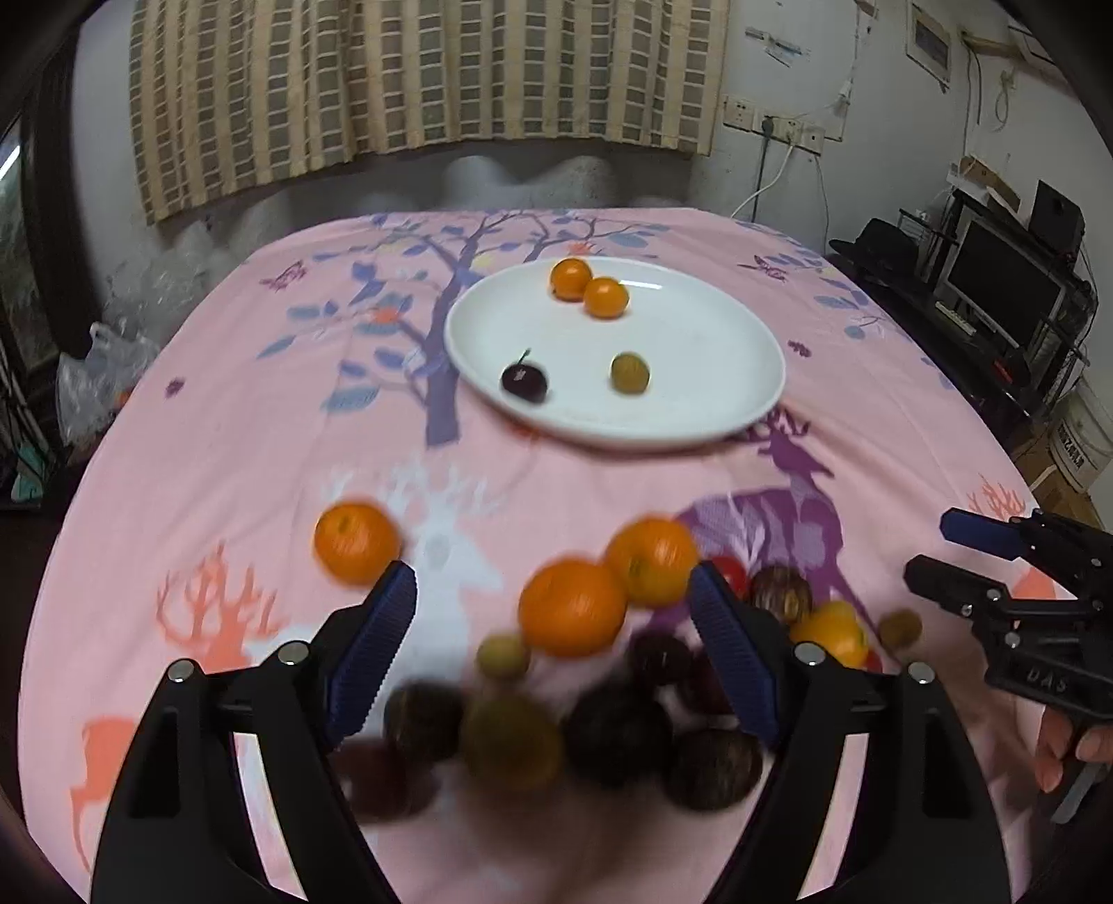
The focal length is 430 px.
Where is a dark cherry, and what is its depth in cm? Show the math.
Location: (524, 381)
Opposite edges: (511, 363), (543, 400)
Apparent span = √((543 − 511)² + (400 − 363)²) = 49 px
Actual span ≈ 3.0 cm
Depth = focal length × actual span ÷ apparent span = 430 × 3.0 ÷ 49 = 26.3 cm
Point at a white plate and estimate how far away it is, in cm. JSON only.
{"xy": [703, 348], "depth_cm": 33.7}
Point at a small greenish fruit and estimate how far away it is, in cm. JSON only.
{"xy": [630, 374], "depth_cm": 27.6}
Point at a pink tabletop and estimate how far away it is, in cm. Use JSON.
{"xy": [230, 432], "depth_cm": 25.0}
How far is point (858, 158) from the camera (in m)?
0.800
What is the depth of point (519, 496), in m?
0.229
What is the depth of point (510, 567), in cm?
20.3
